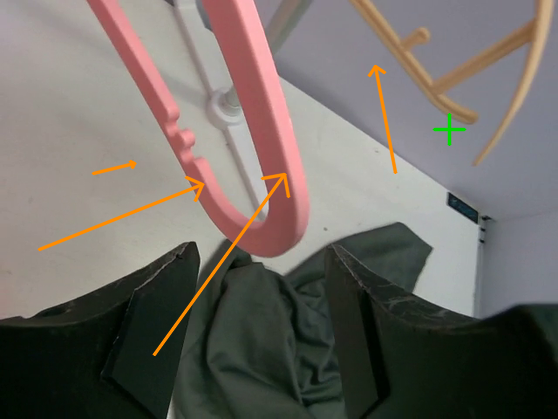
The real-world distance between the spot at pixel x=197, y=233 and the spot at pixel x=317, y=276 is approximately 0.195 m.
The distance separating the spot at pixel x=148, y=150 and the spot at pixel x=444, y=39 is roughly 0.422 m.
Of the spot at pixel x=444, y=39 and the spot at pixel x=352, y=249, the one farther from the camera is the spot at pixel x=352, y=249.
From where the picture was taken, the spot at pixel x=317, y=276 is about 0.528 m away.
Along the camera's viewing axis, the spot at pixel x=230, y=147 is 0.516 m out.
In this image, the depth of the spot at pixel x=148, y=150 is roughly 0.461 m.
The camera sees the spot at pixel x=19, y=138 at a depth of 0.394 m.
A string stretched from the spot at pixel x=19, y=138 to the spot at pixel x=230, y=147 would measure 0.263 m.
